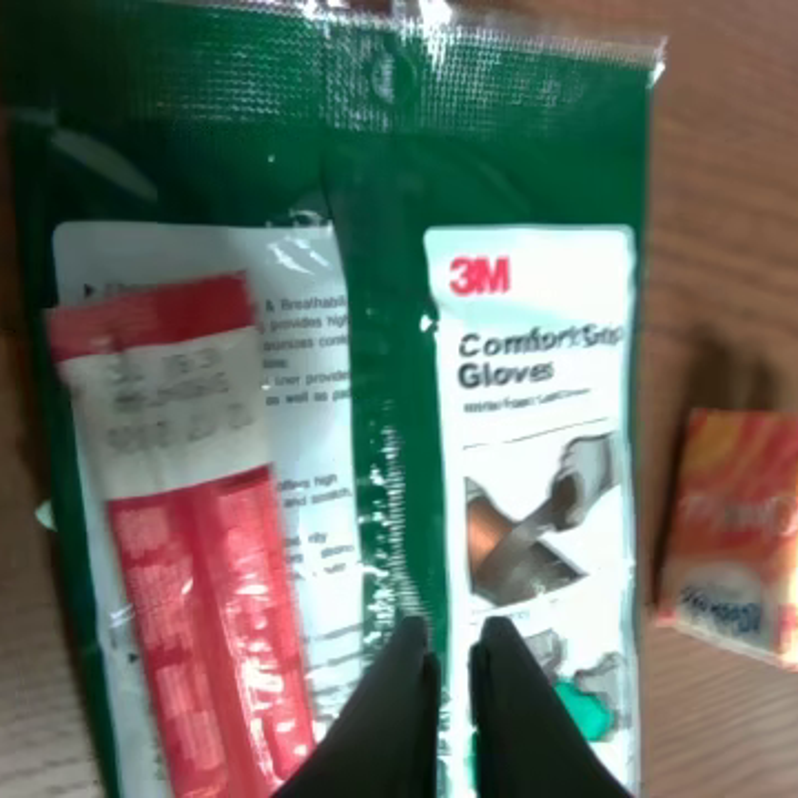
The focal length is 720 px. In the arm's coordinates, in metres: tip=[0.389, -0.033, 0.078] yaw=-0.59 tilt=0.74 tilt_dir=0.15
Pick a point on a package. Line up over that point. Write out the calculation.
Package: at (158, 353)
Spot straight below the gripper: (304, 583)
Gap right in the picture ≈ -0.027 m
Gap up in the picture ≈ 0.041 m
Picture right, in the arm's axes = (cos(yaw), sin(yaw)) = (cos(-0.59), sin(-0.59)) = (0.831, -0.556)
Picture up, in the arm's axes = (-sin(yaw), cos(yaw)) = (0.556, 0.831)
Move = gap right × picture right + gap up × picture up = -0.027 × (0.831, -0.556) + 0.041 × (0.556, 0.831) = (0.000, 0.049) m
Target = tip + move = (0.389, -0.033) + (0.000, 0.049) = (0.389, 0.016) m
Length of the move = √(0.000² + 0.049²) = 0.049 m
Lined up to begin with (within 0.02 m)? 0.049 ≥ 0.02, so no
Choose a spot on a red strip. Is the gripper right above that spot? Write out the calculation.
Red strip: at (182, 311)
Spot straight below the gripper: (304, 583)
Gap right in the picture ≈ -0.024 m
Gap up in the picture ≈ 0.048 m
Picture right, in the arm's axes = (cos(yaw), sin(yaw)) = (cos(-0.59), sin(-0.59)) = (0.831, -0.556)
Picture up, in the arm's axes = (-sin(yaw), cos(yaw)) = (0.556, 0.831)
Move = gap right × picture right + gap up × picture up = -0.024 × (0.831, -0.556) + 0.048 × (0.556, 0.831) = (0.007, 0.053) m
Target = tip + move = (0.389, -0.033) + (0.007, 0.053) = (0.396, 0.020) m
Length of the move = √(0.007² + 0.053²) = 0.053 m
Lined up (within 0.02 m)? 0.053 ≥ 0.02, so no
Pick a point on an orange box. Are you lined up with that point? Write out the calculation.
Orange box: at (754, 588)
Spot straight below the gripper: (304, 583)
Gap right in the picture ≈ 0.140 m
Gap up in the picture ≈ -0.019 m
Picture right, in the arm's axes = (cos(yaw), sin(yaw)) = (cos(-0.59), sin(-0.59)) = (0.831, -0.556)
Picture up, in the arm's axes = (-sin(yaw), cos(yaw)) = (0.556, 0.831)
Move = gap right × picture right + gap up × picture up = 0.140 × (0.831, -0.556) + (-0.019) × (0.556, 0.831) = (0.106, -0.094) m
Target = tip + move = (0.389, -0.033) + (0.106, -0.094) = (0.495, -0.127) m
Length of the move = √(0.106² + (-0.094)²) = 0.142 m
Lined up (within 0.02 m)? 0.142 ≥ 0.02, so no
